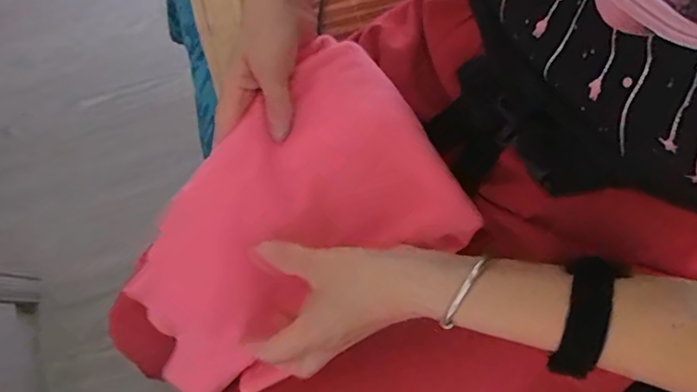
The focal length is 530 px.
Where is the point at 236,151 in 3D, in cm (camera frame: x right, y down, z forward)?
(-8.1, -3.2, 39.6)

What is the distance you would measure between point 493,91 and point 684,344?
188 mm

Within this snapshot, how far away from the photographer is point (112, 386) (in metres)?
1.045

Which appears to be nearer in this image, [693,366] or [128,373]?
[693,366]

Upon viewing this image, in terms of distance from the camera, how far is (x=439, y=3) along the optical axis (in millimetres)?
415

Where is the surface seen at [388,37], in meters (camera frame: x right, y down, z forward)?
(0.035, -0.136, 0.457)

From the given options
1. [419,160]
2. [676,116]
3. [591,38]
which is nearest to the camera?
[676,116]

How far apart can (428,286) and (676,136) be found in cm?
15.1

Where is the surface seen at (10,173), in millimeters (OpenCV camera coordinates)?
(-653, -44, 1091)

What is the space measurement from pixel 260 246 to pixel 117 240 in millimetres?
796

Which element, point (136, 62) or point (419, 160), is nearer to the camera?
point (419, 160)

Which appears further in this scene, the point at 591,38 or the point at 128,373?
the point at 128,373

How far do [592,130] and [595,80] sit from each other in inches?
1.27

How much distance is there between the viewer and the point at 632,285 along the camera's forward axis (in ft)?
0.901

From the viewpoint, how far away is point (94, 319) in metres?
1.011

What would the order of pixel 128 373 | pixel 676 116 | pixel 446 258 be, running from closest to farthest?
pixel 676 116
pixel 446 258
pixel 128 373

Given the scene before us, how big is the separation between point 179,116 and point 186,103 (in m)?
0.033

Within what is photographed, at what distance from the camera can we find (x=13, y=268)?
1042mm

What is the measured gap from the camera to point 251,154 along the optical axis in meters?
0.399

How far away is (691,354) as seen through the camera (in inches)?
9.99

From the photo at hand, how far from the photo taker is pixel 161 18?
1186 millimetres

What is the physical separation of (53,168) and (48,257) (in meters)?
0.174

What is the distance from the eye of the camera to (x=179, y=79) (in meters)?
1.168
